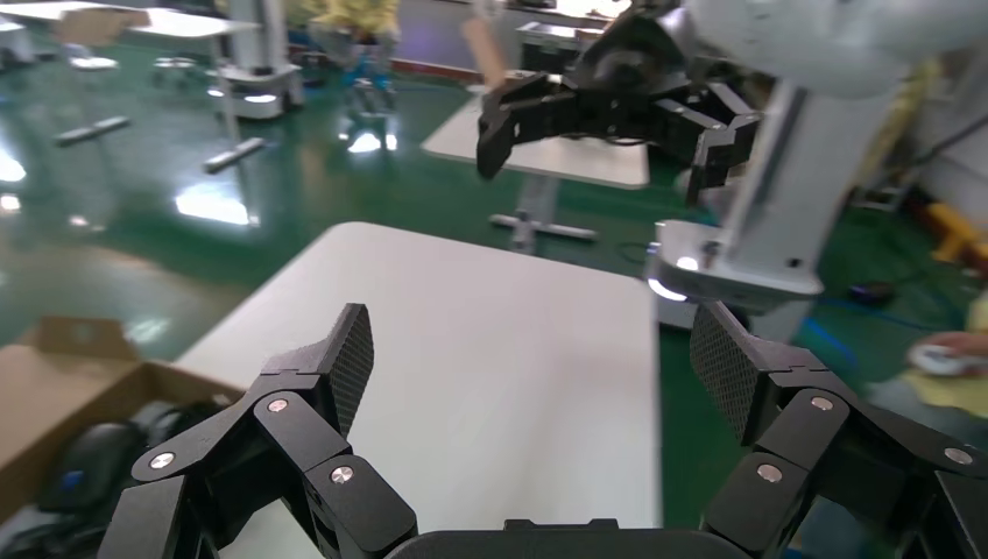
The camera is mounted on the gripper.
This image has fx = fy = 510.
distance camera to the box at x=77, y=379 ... 52.7 centimetres
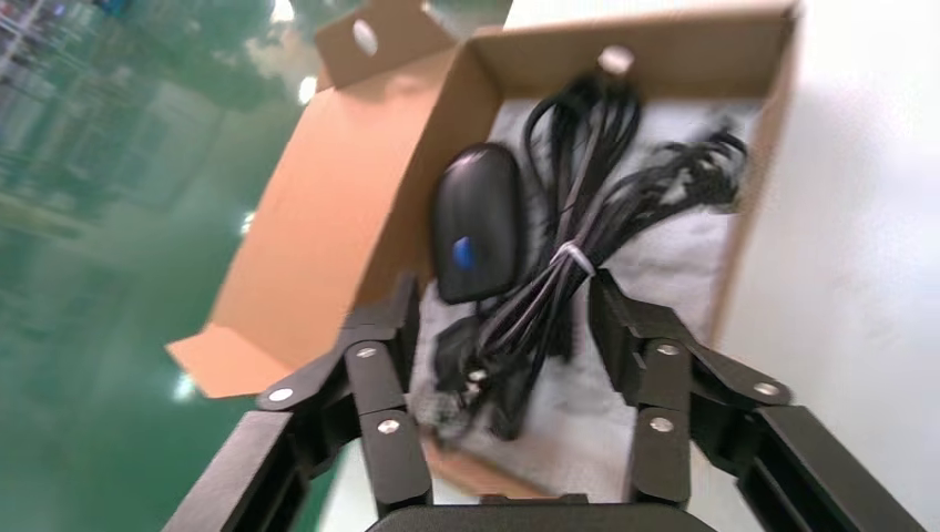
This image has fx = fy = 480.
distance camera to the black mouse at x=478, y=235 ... 26.5 centimetres
